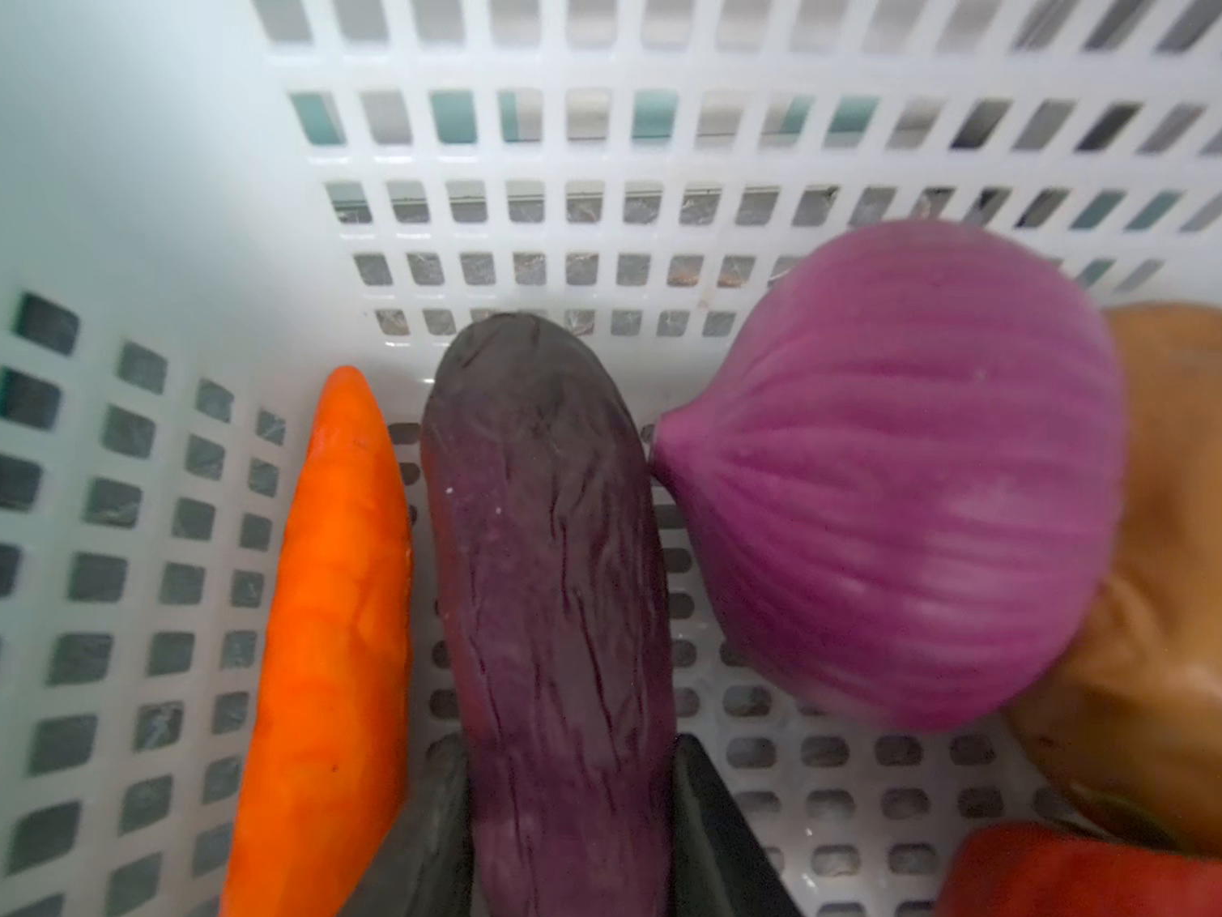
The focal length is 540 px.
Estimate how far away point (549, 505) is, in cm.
7.6
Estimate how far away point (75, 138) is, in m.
0.07
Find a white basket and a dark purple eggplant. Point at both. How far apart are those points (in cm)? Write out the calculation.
White basket: at (91, 143), depth ≈ 7.3 cm
Dark purple eggplant: at (534, 457), depth ≈ 7.7 cm
Difference across the image ≈ 7.1 cm
Depth difference = 7.7 − 7.3 = 0.4 cm
Distance = √(difference across the image² + depth difference²) = √(7.1² + 0.4²) = 7.1 cm
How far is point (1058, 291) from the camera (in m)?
0.07
